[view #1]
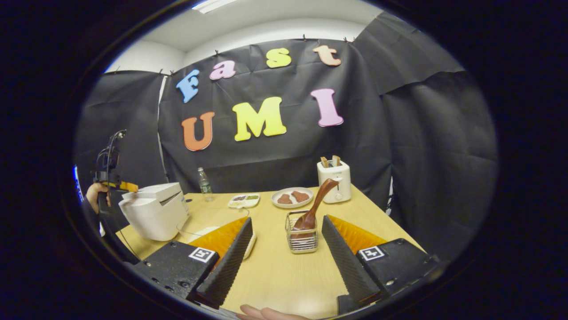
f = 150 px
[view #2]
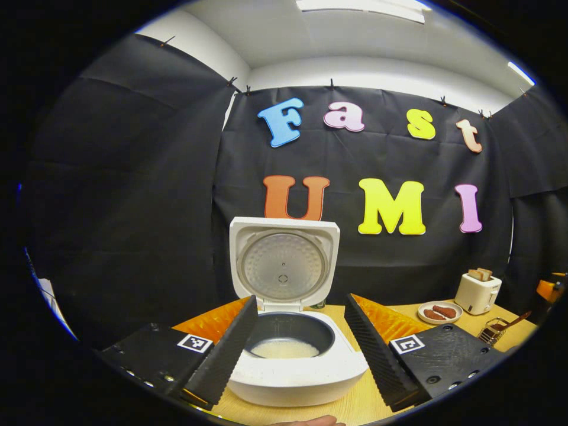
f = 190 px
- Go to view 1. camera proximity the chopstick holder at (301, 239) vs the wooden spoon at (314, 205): the chopstick holder
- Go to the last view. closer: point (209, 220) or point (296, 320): point (296, 320)
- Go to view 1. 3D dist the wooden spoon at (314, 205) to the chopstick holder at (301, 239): 9.9 cm
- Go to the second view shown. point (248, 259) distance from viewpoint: 39.5 cm
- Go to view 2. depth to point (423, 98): 72.9 cm
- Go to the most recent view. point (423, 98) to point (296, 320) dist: 144.5 cm
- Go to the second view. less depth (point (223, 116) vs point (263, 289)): point (263, 289)
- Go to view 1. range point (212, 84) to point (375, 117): 126.2 cm
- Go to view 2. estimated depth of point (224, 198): 94.4 cm
